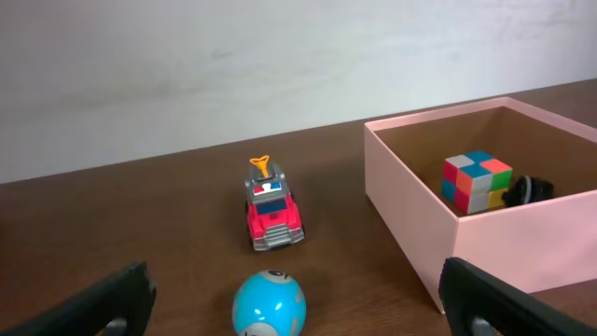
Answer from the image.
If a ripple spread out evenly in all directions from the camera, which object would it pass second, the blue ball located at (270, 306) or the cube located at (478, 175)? the cube
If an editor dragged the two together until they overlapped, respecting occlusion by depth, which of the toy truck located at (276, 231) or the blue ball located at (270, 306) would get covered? the toy truck
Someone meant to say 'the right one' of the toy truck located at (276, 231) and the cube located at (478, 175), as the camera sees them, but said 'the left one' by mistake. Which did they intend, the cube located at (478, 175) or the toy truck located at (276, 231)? the cube
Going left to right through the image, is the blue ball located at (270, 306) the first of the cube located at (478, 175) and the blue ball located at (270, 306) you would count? yes
